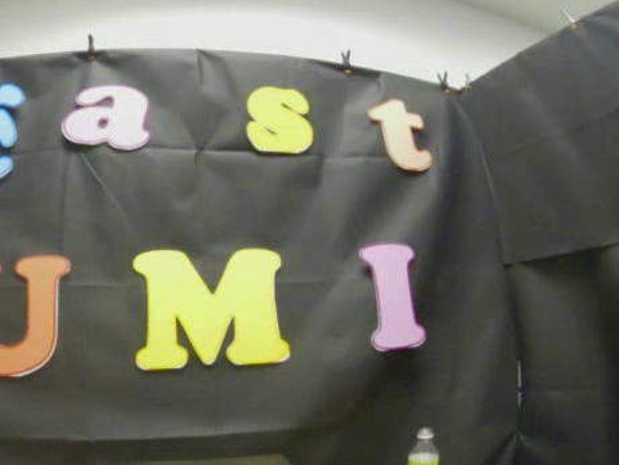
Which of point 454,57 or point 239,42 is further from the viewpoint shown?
point 454,57

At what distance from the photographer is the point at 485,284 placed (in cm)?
118.1

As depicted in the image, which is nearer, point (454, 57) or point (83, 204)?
point (83, 204)

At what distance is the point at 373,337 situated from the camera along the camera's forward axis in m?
1.00

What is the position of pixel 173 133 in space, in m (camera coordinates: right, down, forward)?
(-0.334, -0.306, 1.064)

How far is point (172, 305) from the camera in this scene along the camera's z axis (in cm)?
88.8

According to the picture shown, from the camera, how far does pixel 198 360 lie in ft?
2.80

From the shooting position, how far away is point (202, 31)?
4.205 feet

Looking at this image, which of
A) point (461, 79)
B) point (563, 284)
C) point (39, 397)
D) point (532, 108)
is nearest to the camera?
point (39, 397)

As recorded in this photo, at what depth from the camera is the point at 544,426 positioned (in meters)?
0.96

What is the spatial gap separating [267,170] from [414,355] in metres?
0.66

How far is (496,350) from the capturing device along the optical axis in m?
1.11

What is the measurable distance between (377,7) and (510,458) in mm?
2012

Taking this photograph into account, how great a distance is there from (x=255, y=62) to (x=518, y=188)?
0.92 m

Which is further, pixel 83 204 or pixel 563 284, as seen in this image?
pixel 563 284

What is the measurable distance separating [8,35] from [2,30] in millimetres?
64

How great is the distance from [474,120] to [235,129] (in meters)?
0.89

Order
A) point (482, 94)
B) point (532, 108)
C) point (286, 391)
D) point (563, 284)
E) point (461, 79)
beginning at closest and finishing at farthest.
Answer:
1. point (286, 391)
2. point (563, 284)
3. point (532, 108)
4. point (482, 94)
5. point (461, 79)

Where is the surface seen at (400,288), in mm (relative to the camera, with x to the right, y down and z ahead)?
(236, 153, 1079)

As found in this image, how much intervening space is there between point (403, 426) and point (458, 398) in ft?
0.60

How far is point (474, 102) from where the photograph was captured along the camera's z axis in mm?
1463

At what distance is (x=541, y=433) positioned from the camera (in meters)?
0.95

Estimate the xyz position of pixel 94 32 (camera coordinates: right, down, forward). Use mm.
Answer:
(-624, -795, 1144)
